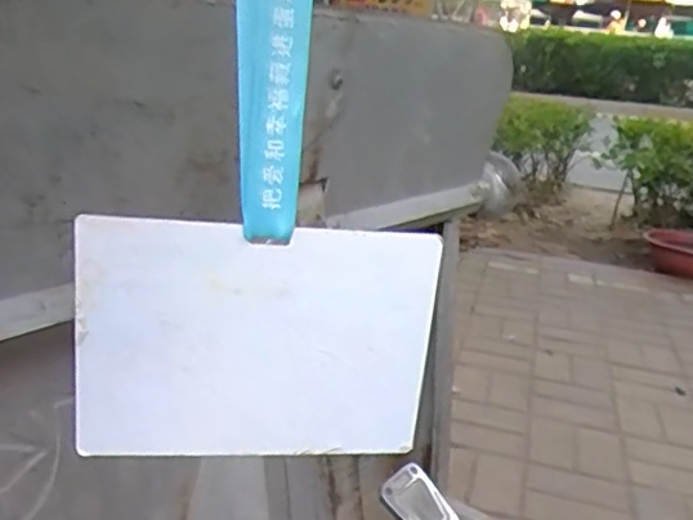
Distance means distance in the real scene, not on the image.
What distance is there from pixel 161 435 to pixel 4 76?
15.9cm

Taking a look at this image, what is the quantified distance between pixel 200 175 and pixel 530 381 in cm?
140.3

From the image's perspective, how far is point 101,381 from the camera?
275 millimetres

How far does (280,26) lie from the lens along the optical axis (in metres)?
0.238

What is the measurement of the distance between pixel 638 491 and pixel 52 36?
1351 mm

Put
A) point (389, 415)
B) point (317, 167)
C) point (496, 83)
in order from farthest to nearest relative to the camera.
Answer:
point (496, 83)
point (317, 167)
point (389, 415)

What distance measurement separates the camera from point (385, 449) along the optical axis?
0.309 m

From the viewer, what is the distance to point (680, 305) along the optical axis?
2266 millimetres

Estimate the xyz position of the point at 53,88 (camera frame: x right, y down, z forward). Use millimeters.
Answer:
(-131, -77, 320)

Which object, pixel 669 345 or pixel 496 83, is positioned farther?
pixel 669 345

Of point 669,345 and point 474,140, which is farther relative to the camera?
point 669,345

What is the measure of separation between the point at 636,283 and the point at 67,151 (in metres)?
2.403

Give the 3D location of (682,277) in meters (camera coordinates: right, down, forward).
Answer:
(1.240, 0.064, 2.657)

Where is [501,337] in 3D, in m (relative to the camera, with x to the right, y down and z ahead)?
(0.412, 0.207, 1.910)

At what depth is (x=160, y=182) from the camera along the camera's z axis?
41.2cm

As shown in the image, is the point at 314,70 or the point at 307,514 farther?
the point at 307,514

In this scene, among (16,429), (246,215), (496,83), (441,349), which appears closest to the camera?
(246,215)

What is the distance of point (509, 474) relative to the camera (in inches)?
53.01

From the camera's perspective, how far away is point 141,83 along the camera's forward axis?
364 mm

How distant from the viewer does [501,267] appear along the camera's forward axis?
2508 mm

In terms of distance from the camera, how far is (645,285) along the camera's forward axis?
245.7 cm

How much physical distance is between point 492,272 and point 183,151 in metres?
2.104

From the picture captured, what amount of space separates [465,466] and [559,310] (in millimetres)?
969
